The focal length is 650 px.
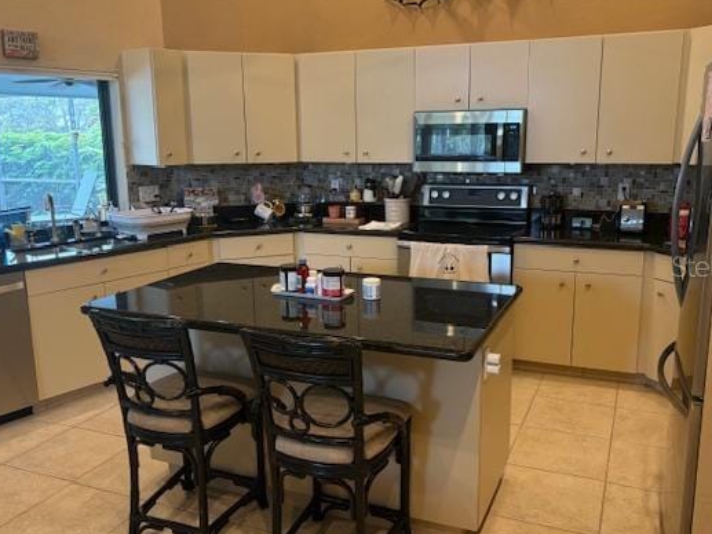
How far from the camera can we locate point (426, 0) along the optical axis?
475cm

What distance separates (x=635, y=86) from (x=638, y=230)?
0.91 m

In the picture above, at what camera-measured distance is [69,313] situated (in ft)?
12.8

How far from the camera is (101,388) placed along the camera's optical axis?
4225 millimetres

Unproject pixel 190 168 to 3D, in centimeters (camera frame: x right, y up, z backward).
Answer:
(-131, 78, -513)

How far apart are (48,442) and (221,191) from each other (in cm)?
239

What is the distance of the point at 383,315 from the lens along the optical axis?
246cm

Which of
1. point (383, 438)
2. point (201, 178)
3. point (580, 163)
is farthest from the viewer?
point (201, 178)

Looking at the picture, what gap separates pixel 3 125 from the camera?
4.52 meters

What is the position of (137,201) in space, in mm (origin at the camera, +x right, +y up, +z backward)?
(-1666, 498, -4934)

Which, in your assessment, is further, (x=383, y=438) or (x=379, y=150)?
(x=379, y=150)

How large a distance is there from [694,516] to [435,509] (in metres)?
0.91

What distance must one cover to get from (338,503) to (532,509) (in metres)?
0.84

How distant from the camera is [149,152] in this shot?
15.3 ft

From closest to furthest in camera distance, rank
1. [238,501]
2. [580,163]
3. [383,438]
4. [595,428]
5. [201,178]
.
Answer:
[383,438]
[238,501]
[595,428]
[580,163]
[201,178]

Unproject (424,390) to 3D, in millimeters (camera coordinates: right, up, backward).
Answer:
(262, -469, -2462)

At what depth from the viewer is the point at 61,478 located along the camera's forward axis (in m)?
3.14

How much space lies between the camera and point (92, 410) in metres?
3.91

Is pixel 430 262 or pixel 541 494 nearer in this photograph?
pixel 541 494

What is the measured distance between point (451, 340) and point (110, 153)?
366 cm

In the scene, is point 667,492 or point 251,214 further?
point 251,214

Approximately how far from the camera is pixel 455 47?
172 inches

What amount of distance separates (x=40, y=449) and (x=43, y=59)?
253 cm
